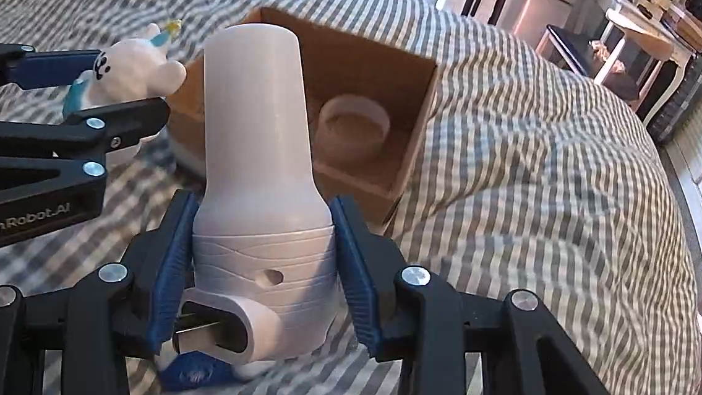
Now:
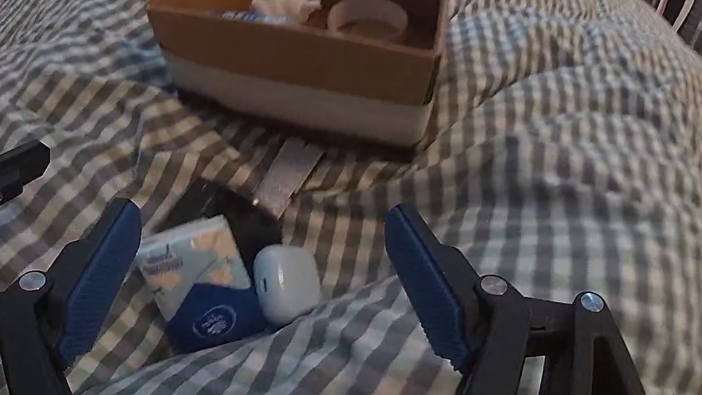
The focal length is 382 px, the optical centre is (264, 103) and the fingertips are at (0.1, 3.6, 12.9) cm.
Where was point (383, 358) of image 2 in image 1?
out of view
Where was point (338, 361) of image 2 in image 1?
out of view
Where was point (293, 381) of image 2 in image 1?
out of view
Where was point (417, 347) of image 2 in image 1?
out of view
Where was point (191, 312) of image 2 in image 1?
[180, 366]
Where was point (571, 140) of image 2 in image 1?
[499, 265]
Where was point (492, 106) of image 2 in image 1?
[443, 218]
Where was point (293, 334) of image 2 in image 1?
[253, 390]
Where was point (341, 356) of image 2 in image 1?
out of view
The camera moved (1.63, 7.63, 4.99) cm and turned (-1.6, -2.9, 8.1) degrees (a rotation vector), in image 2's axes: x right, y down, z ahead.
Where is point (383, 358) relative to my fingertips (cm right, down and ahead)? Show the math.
In image 1: out of view, so can't triangulate
Depth by eye ≈ 12.0 cm
Right of the camera ≈ 4.7 cm
Down from the camera ≈ 10.0 cm
Offset = (right, down, depth) - fingertips = (4.7, 10.0, 12.0) - (0.1, 3.6, 12.9) = (4.6, 6.4, -0.9) cm
Between the fingers? no
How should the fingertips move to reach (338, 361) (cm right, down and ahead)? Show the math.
In image 1: out of view, so can't triangulate
Depth by eye ≈ 12.6 cm
Right of the camera ≈ 3.0 cm
Down from the camera ≈ 10.4 cm
Offset = (right, down, depth) - fingertips = (3.0, 10.4, 12.6) - (0.1, 3.6, 12.9) = (2.9, 6.8, -0.3) cm
Between the fingers? no
